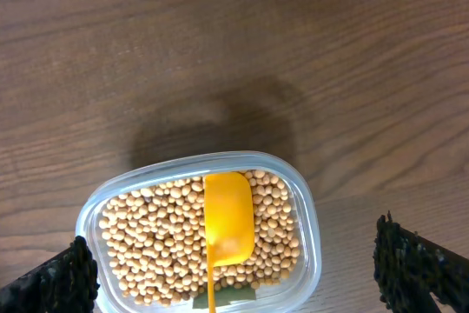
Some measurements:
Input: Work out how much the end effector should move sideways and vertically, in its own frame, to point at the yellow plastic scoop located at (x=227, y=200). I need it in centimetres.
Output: Move 0.2 cm to the right and 3.3 cm down.
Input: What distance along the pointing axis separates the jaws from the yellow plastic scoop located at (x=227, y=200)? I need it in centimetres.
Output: I'd say 8.5 cm.
